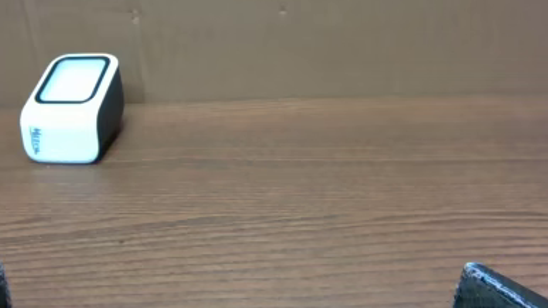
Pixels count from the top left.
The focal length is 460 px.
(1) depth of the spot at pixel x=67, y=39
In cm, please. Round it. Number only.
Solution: 60
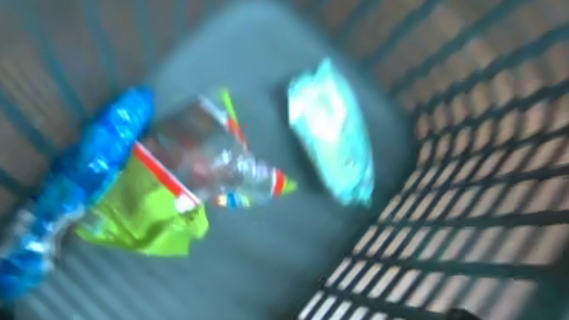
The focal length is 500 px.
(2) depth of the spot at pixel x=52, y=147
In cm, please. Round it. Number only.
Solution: 35
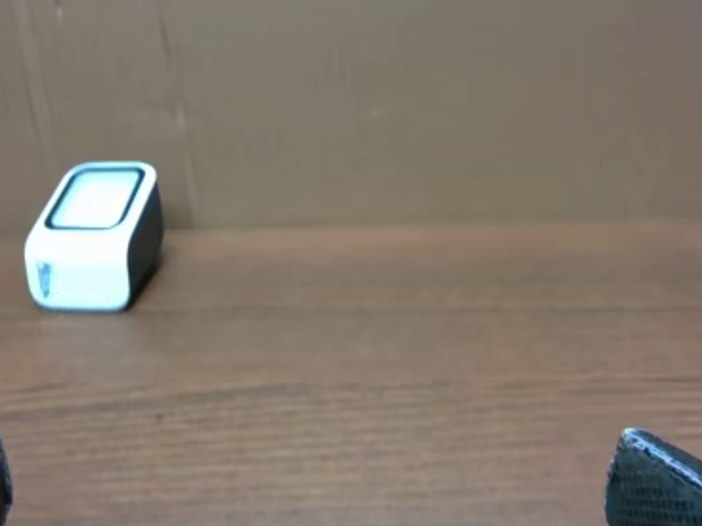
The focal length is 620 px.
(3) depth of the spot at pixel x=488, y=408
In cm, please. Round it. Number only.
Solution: 39
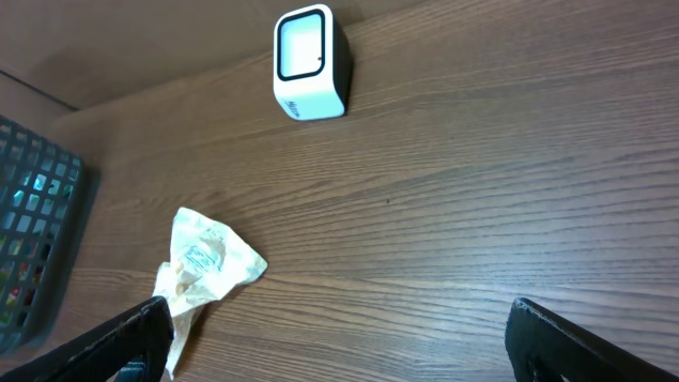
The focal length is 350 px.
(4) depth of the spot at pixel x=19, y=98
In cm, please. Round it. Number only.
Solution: 85
